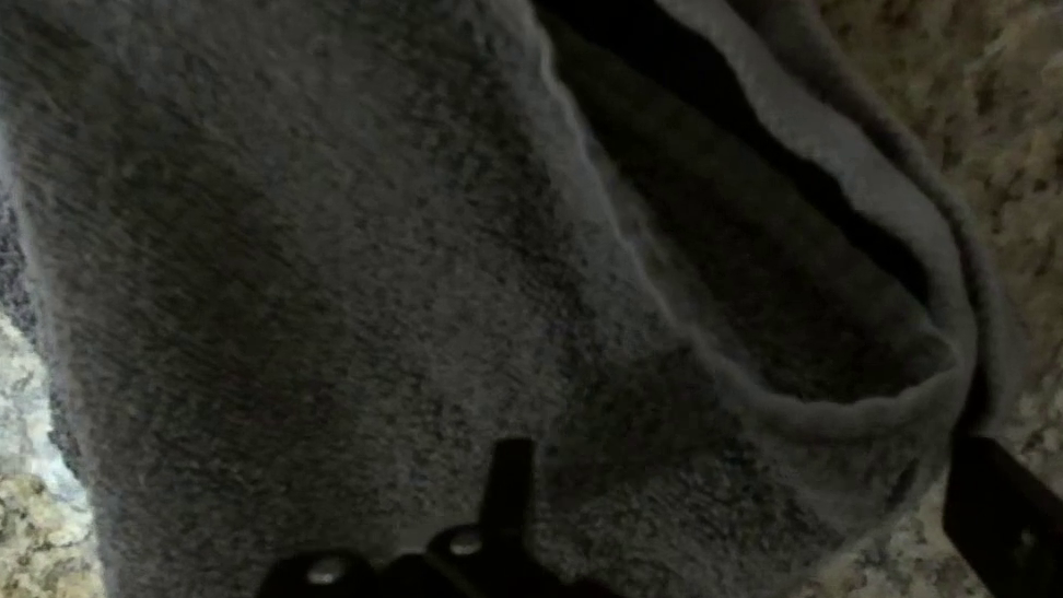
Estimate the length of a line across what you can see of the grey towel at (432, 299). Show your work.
Real size ≈ 17.2 cm
Edge pixels: (55, 376), (949, 194)
Size in the image = √((949 - 55)² + (376 - 194)²) = 912 px
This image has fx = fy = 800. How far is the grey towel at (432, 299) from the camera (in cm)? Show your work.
Depth = focal length · real size / size in the image = 800 · 17.2 / 912 = 15.1 cm
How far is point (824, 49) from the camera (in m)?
0.142
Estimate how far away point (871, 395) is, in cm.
14.7
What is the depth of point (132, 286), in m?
0.154
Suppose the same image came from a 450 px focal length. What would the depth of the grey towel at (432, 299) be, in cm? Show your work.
Depth = focal length · real size / size in the image = 450 · 17.2 / 912 = 8.5 cm
